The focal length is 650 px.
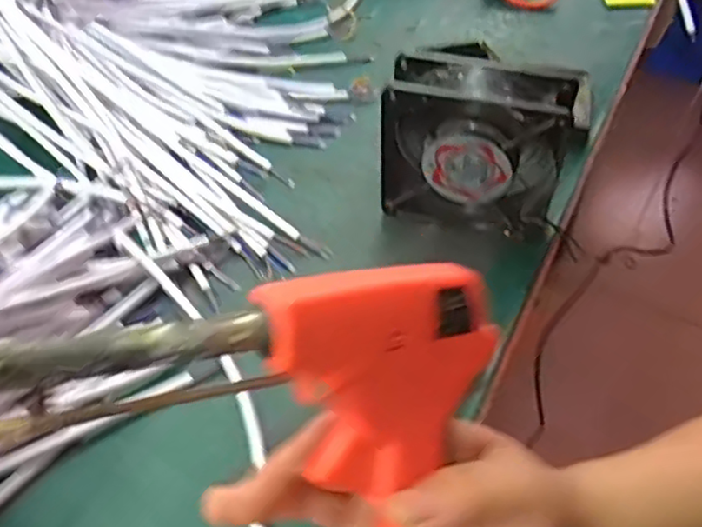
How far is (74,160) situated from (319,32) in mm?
269

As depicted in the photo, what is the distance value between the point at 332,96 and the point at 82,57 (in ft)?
0.692

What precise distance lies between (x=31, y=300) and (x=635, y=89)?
4.385 ft

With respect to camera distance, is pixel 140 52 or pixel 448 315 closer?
pixel 448 315

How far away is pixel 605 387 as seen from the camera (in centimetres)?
139.8

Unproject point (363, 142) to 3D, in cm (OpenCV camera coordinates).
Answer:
(1.1, -10.3, 55.6)

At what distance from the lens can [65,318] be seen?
1.381ft

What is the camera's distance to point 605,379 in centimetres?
139.6

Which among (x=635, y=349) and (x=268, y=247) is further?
(x=635, y=349)

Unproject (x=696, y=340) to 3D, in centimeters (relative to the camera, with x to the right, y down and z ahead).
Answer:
(69.2, 15.4, 130.9)

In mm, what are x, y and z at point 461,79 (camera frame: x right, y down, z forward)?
(71, -118, 419)

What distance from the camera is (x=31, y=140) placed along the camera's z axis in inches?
20.78

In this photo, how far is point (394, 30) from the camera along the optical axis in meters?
0.656

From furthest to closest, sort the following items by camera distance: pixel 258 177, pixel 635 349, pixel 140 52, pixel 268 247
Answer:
pixel 635 349 > pixel 140 52 > pixel 258 177 > pixel 268 247

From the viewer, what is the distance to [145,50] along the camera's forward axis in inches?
23.05

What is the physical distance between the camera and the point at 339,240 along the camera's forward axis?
0.492 meters

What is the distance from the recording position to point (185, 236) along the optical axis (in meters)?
0.485

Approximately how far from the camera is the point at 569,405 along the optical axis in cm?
142.7

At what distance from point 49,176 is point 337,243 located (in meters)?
0.242

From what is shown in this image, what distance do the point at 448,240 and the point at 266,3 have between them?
14.03 inches

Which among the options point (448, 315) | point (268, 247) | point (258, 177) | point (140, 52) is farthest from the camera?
point (140, 52)

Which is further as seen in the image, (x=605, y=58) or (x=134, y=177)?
(x=605, y=58)

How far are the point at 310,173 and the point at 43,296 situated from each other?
0.226m
